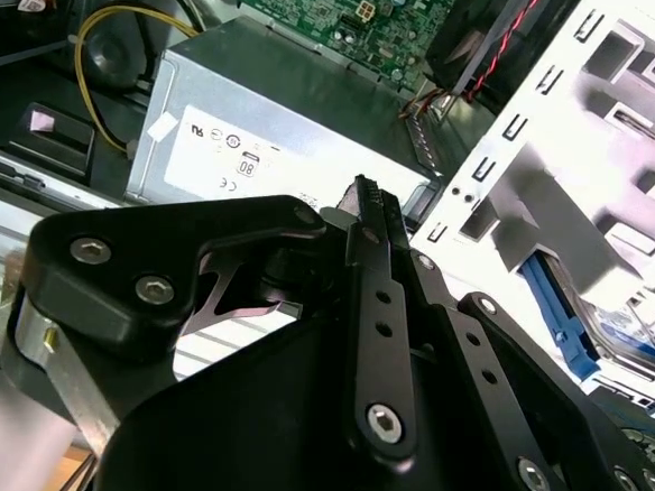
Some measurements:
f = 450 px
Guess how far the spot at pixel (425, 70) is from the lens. About 10.9 inches.
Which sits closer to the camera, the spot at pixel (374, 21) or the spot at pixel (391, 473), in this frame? The nearer one is the spot at pixel (391, 473).
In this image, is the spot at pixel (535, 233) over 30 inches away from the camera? No
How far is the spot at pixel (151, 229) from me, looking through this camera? Approximately 3.5 inches.
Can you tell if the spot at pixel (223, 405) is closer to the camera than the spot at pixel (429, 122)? Yes
